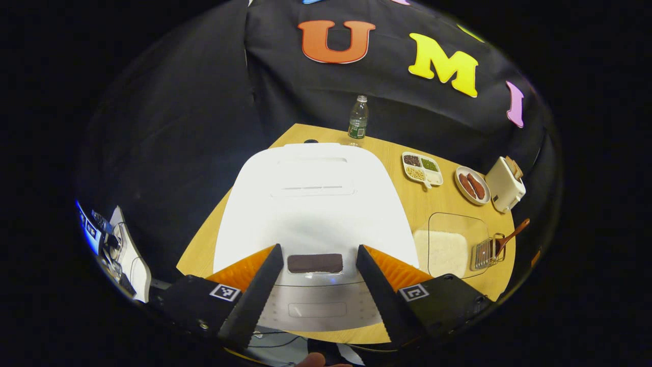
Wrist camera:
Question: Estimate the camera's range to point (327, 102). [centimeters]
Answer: 60.8

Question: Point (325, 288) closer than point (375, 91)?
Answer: yes

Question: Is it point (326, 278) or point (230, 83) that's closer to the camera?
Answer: point (326, 278)

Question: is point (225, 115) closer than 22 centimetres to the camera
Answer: no

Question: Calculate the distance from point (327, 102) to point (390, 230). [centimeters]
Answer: 64.0

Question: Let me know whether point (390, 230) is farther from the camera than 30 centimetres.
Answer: no

